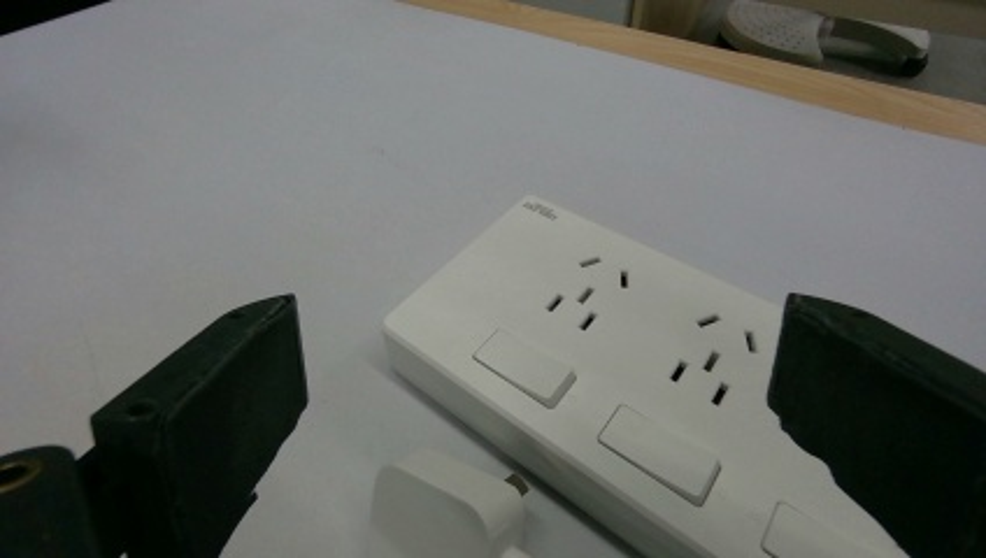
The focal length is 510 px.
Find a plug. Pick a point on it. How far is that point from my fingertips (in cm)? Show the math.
Where the fingertips would meet: pixel (532, 308), depth ≈ 11.2 cm
Plug: pixel (447, 508), depth ≈ 11.3 cm
Ahead = object depth - fingertip depth = 11.3 - 11.2 = 0.1 cm
Right of the fingertips ≈ -1.9 cm
Down from the fingertips ≈ 4.5 cm
Total distance = √(ahead² + right² + down²) = √(0.1² + (-1.9)² + 4.5²) = 4.9 cm
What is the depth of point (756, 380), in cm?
14.6
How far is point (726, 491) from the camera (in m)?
0.124
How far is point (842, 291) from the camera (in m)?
0.198
